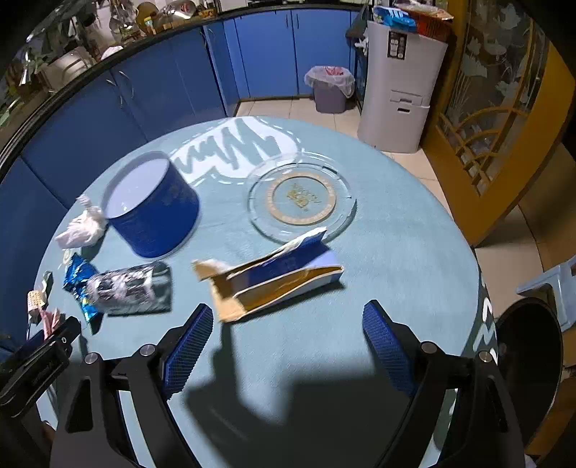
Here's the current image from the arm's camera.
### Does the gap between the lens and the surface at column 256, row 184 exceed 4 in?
yes

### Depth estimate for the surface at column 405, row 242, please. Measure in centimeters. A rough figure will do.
15 cm

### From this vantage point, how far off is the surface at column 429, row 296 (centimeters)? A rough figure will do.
13 cm

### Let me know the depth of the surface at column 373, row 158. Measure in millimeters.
194 mm

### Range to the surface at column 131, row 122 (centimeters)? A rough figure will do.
49 cm

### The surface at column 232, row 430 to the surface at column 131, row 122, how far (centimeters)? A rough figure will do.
78 cm

